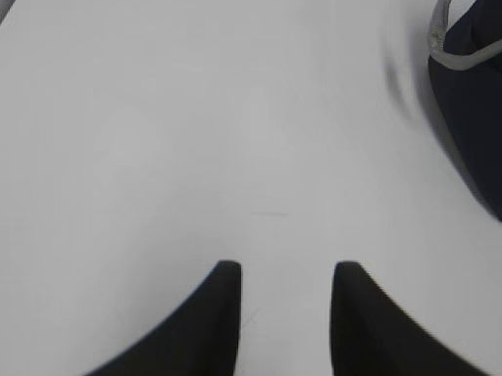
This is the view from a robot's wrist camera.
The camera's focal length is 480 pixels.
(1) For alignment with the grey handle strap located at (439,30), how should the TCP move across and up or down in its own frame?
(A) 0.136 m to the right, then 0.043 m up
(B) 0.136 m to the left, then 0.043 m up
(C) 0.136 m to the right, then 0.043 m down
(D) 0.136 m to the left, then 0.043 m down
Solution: A
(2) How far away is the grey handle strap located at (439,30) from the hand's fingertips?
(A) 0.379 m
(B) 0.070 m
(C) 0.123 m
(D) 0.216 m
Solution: A
